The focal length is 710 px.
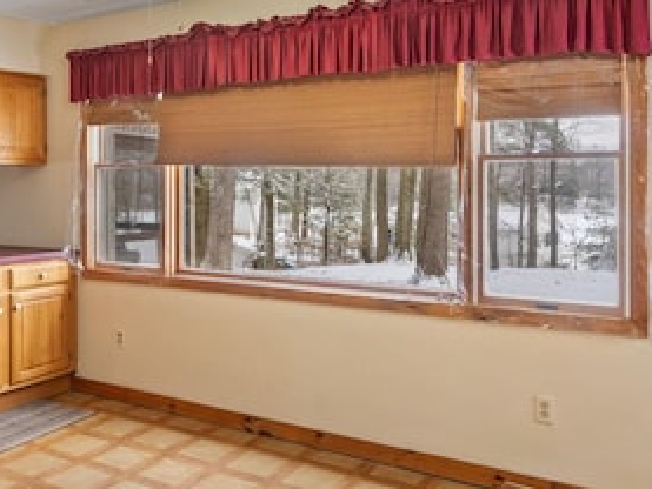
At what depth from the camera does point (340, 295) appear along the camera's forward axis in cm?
360

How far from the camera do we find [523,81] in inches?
123

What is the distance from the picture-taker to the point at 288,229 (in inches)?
154

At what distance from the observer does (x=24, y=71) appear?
428cm

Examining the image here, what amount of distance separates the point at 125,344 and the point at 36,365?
0.55 m

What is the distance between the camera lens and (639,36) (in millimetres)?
2869

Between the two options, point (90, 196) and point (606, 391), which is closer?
point (606, 391)

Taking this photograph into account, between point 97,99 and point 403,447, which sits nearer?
point 403,447

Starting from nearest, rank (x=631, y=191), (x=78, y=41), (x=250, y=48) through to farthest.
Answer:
1. (x=631, y=191)
2. (x=250, y=48)
3. (x=78, y=41)

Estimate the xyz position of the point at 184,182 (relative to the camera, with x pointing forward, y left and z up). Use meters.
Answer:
(4.11, 0.85, 0.37)

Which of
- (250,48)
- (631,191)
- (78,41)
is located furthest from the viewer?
(78,41)

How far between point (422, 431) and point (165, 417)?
1486 mm

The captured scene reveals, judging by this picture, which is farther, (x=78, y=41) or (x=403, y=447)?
(x=78, y=41)

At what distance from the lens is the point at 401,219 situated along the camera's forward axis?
11.8 feet

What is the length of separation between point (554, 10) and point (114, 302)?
113 inches

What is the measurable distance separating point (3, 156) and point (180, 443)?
2.09m

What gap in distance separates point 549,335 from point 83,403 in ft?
8.84

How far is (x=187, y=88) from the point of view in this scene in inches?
151

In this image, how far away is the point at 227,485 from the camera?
3.19m

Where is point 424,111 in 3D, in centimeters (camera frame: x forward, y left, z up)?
(329, -43, 61)

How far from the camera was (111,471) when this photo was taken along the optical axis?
3254 millimetres

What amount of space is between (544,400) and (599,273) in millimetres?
579

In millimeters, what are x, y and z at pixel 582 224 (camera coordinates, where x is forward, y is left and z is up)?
(3176, -1050, 95)
